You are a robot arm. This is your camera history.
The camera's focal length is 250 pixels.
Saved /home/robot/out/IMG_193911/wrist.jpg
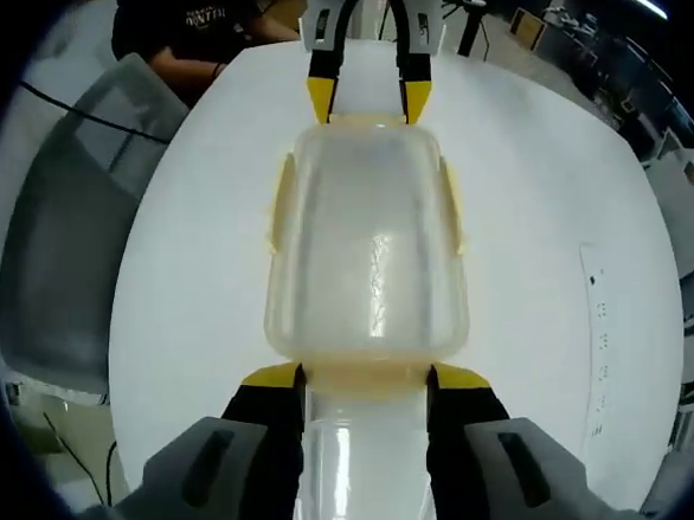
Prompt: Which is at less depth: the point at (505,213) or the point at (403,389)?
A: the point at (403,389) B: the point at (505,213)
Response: A

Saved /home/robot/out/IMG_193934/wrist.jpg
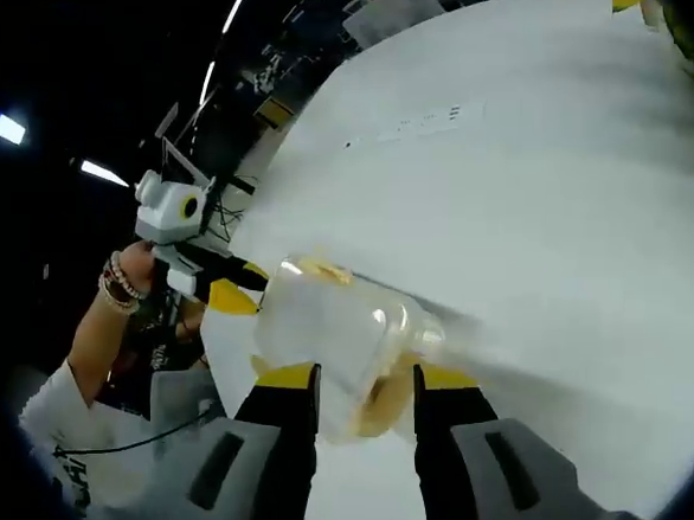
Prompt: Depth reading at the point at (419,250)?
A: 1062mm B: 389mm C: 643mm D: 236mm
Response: D

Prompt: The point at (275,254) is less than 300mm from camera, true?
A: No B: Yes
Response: A

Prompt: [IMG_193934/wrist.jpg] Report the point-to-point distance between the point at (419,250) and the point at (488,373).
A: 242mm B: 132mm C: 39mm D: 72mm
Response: B

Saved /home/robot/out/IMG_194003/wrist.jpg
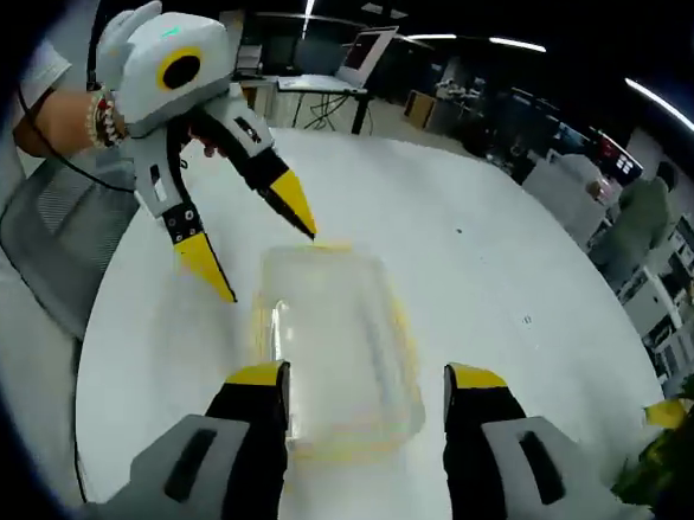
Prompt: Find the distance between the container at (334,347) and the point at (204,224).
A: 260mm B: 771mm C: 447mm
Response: A

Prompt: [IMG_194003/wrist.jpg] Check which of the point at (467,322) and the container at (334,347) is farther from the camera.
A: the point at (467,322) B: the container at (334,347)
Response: A

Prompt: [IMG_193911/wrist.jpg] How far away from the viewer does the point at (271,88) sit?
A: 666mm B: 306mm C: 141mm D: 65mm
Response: B

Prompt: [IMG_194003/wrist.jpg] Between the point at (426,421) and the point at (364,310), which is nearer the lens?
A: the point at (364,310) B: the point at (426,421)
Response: B

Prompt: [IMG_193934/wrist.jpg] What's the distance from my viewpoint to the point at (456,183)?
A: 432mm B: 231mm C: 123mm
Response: B

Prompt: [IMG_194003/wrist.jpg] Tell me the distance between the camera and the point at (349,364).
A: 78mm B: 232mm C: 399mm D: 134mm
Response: B

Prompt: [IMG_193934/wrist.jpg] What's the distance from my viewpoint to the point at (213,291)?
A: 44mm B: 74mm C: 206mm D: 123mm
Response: C

